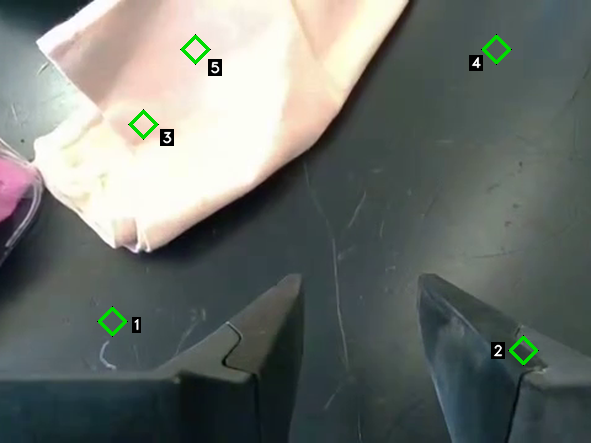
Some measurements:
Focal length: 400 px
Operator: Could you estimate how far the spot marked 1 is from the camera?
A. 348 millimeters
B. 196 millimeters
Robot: B. 196 millimeters
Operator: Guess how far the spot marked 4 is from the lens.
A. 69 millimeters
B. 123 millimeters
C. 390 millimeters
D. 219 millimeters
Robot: D. 219 millimeters
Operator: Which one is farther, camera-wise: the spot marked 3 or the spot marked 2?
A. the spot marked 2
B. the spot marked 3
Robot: B. the spot marked 3
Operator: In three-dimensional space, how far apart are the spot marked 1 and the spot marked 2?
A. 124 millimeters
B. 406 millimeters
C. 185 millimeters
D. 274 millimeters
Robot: C. 185 millimeters
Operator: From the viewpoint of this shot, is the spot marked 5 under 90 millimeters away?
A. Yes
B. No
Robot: B. No
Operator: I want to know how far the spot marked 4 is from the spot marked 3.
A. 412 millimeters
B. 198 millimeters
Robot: B. 198 millimeters
